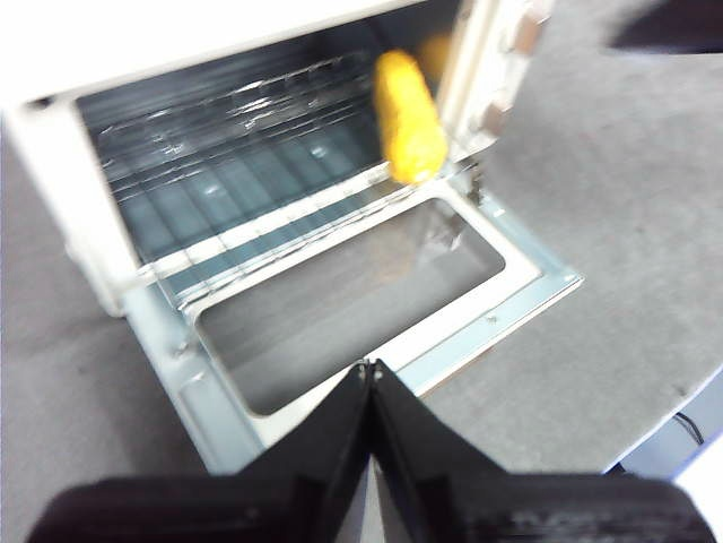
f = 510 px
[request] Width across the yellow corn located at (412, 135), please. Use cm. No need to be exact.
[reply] 4
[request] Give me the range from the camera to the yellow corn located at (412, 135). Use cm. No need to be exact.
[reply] 39
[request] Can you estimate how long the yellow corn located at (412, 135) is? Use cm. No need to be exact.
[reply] 11
